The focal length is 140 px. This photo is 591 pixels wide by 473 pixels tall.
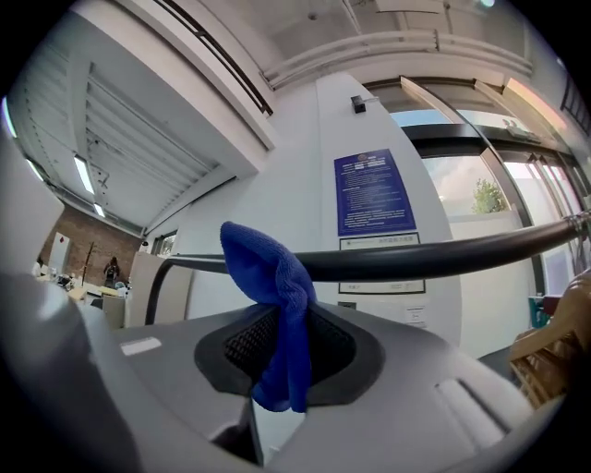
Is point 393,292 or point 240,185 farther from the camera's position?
point 240,185

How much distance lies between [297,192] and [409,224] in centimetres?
55.5

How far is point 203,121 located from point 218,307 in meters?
1.162

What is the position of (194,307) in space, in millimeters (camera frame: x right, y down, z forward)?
(-774, 549, 853)

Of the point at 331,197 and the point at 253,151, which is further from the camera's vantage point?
the point at 253,151

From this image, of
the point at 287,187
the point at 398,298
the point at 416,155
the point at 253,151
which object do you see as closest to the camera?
the point at 398,298

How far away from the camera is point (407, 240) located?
41.4 cm

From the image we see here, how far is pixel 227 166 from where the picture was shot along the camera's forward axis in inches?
39.59

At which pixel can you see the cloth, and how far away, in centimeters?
(295,319), 9.3 centimeters

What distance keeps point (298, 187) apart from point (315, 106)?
3.510 ft

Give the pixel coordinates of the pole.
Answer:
(442,254)

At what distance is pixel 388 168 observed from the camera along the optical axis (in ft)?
1.756

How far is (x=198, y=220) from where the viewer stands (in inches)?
52.26

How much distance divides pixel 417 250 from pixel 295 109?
6.127 feet

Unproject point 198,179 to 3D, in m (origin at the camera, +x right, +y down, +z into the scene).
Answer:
(-1.241, -0.700, 1.483)

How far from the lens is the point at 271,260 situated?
0.334ft

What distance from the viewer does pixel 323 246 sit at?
0.564 m

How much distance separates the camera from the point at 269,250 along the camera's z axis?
10.2 centimetres

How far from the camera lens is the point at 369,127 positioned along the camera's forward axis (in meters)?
0.671
